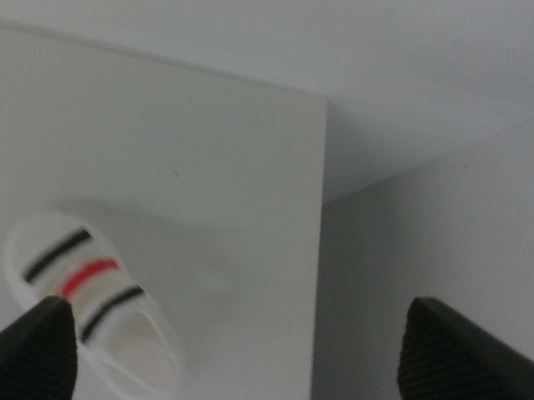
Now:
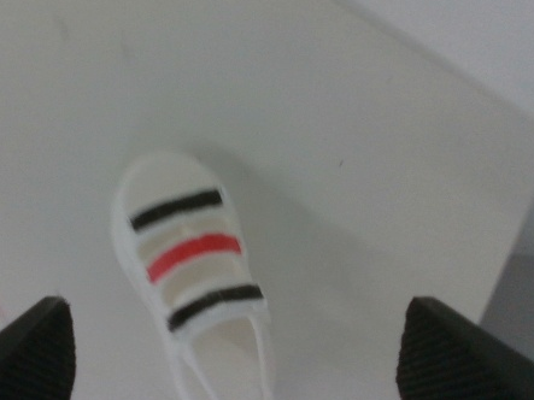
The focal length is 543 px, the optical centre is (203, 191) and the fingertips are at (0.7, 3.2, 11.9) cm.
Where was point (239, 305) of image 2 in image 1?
[128, 304]
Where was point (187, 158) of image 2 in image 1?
[53, 213]
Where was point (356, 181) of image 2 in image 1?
[192, 182]
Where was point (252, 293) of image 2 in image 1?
[134, 292]
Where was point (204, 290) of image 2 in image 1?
[98, 305]
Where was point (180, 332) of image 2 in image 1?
[92, 342]
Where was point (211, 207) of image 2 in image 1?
[83, 243]
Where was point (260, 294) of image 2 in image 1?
[141, 290]
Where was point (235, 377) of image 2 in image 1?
[150, 361]
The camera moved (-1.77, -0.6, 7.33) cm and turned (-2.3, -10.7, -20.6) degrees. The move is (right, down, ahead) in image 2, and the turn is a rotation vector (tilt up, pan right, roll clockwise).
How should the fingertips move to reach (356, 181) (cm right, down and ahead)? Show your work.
In image 1: (192, 182)
Lens distortion: small
Without the rotation = (192, 182) rotated by (2.3, 10.7, 20.6) degrees = (300, 175)
Shift in x = 300 - 356 = -56 px
Pixels from centre = 300 - 203 = 97 px
Depth = (focal length · move right - pixels from centre · move ahead) / shift = (543 · (-1.77) - 97 · 7.33) / (-56) = (-961.11 - 711.01) / (-56) = -1672.12 / (-56) = 29.9 cm
Right of the camera = (x - centre x) · depth / focal length = (356 - 203) · 29.9 / 543 = 8.4 cm
Down from the camera = (y - centre y) · depth / focal length = (181 - 191) · 29.9 / 543 = -0.6 cm
Offset = (right, down, depth) - fingertips = (8.4, -0.6, 29.9) - (0.7, 3.2, 11.9) = (7.7, -3.8, 18.0) cm
Between the fingers? no
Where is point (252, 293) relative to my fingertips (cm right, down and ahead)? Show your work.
In image 1: (134, 292)
Lens distortion: small
Without the rotation = (134, 292) rotated by (2.3, 10.7, 20.6) degrees = (207, 257)
Shift in x = 207 - 252 = -45 px
Pixels from centre = 207 - 203 = 4 px
Depth = (focal length · move right - pixels from centre · move ahead) / shift = (543 · (-1.77) - 4 · 7.33) / (-45) = (-961.11 - 29.32) / (-45) = -990.43 / (-45) = 22.0 cm
Right of the camera = (x - centre x) · depth / focal length = (252 - 203) · 22.0 / 543 = 2.0 cm
Down from the camera = (y - centre y) · depth / focal length = (293 - 191) · 22.0 / 543 = 4.1 cm
Offset = (right, down, depth) - fingertips = (2.0, 4.1, 22.0) - (0.7, 3.2, 11.9) = (1.3, 0.9, 10.1) cm
Between the fingers? no
